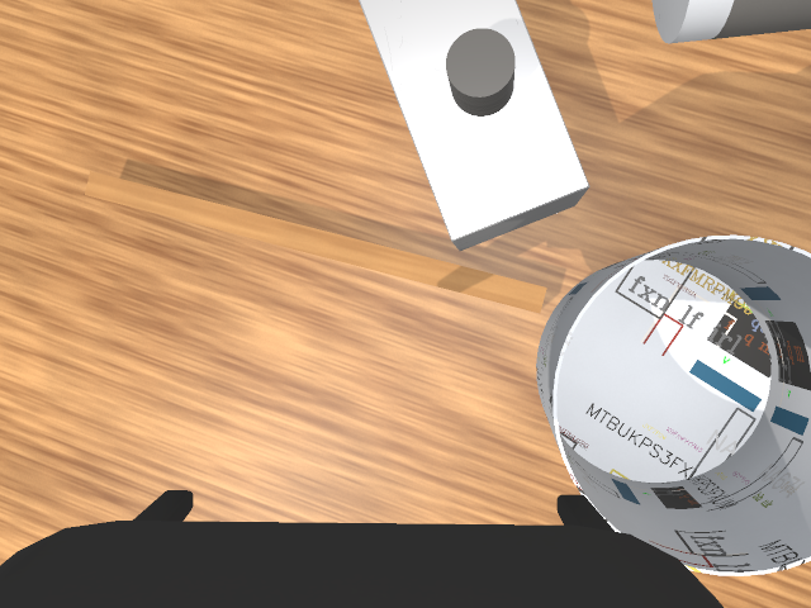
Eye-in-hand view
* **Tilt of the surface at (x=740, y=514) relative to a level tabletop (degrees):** 90
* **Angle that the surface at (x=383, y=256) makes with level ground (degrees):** 0
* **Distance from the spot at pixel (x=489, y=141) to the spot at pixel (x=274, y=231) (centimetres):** 10
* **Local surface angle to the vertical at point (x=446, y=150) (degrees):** 90
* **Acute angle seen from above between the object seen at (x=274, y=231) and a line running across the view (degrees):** 15
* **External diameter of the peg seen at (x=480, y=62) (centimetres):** 2
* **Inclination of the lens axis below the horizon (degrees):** 82
